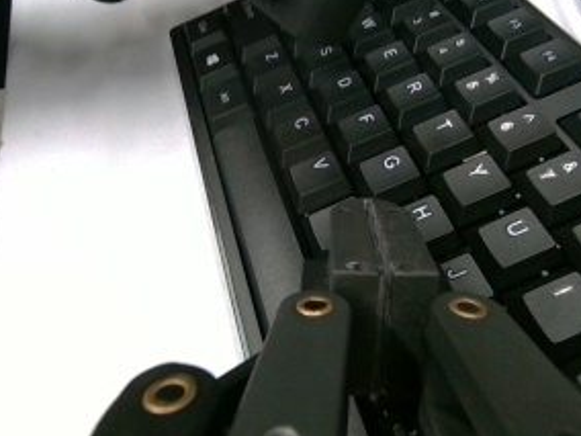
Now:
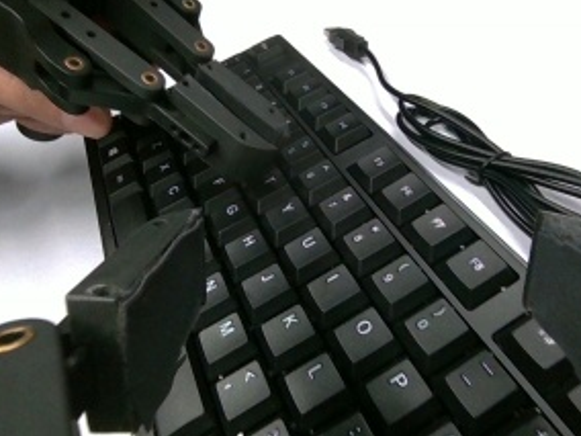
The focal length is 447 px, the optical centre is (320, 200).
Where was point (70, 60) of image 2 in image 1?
out of view
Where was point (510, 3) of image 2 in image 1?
out of view
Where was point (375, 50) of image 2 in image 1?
out of view
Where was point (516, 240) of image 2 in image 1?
out of view
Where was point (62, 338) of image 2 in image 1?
on the gripper
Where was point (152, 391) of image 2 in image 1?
on the gripper
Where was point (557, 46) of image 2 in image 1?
out of view
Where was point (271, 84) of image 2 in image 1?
out of view
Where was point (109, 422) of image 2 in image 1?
on the gripper
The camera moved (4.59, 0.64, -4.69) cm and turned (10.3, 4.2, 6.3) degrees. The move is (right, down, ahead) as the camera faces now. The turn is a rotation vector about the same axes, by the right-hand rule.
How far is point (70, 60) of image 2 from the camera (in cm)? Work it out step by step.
Match in image 1: out of view, so can't triangulate
Depth ≈ 14.4 cm
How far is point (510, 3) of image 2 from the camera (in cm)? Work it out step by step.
Match in image 1: out of view, so can't triangulate
Depth ≈ 27.1 cm
